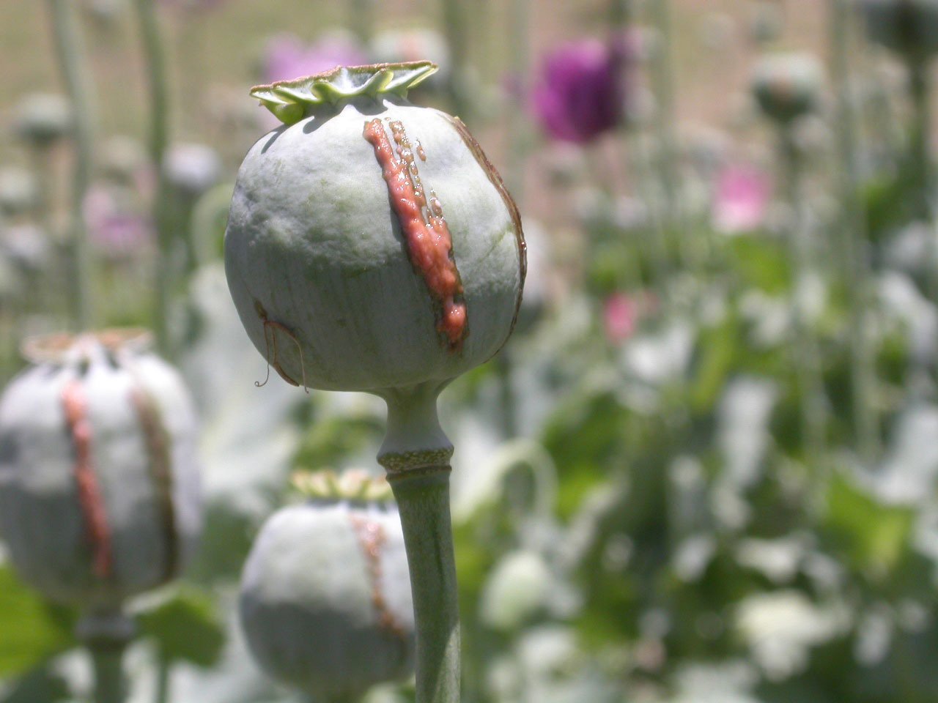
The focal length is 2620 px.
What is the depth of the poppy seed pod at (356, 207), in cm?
41.5
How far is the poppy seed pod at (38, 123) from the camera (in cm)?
302.0
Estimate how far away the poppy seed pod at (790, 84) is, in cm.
194.9
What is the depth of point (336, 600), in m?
0.540
